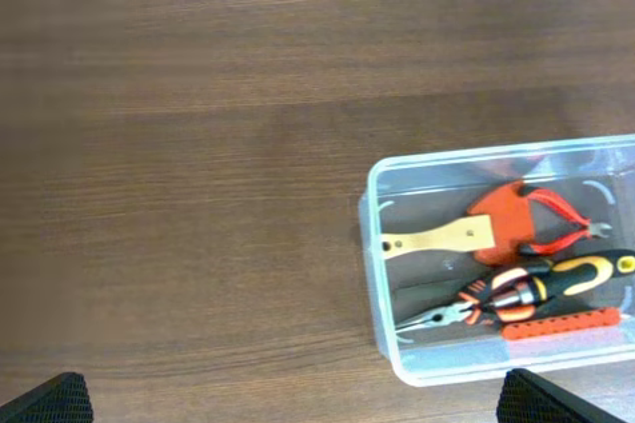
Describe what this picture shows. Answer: A clear plastic bin holding pliers, a yellow-and-black handled tool and other hand tools sits on a dark wood-grain surface, with the dark tips of a gripper at the bottom edge.
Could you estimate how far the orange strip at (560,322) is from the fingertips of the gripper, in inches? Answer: Approximately 16.9 inches.
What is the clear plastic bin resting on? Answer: A brown wooden surface
